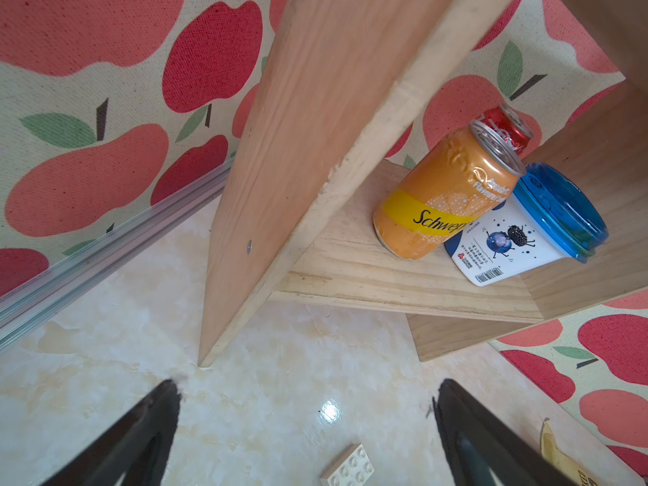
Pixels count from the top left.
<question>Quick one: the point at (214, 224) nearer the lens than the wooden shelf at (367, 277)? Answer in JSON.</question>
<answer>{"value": false}</answer>
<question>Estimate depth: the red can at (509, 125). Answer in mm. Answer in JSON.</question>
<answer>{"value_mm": 320}</answer>
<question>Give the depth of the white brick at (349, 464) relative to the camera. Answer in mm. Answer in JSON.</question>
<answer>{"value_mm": 343}</answer>
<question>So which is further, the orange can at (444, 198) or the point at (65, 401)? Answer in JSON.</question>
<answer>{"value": "point at (65, 401)"}</answer>
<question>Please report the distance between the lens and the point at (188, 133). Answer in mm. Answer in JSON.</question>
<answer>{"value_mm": 396}</answer>
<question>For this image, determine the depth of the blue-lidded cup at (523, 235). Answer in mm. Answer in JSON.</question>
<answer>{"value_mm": 266}</answer>
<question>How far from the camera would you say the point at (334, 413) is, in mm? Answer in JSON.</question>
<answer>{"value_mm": 385}</answer>
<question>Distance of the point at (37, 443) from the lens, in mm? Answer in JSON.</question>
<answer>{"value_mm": 233}</answer>
